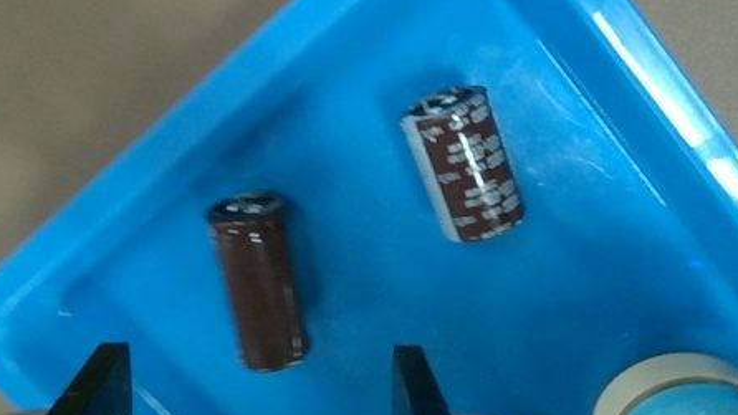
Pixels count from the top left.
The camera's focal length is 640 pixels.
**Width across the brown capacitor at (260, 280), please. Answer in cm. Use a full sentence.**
The true width of the brown capacitor at (260, 280) is 2.3 centimeters.

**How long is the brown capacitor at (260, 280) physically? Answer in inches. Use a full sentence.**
The longest measurement of the brown capacitor at (260, 280) is around 2.5 inches.

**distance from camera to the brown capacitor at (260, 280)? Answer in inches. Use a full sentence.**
The estimated depth of the brown capacitor at (260, 280) from the camera is 8.9 inches.

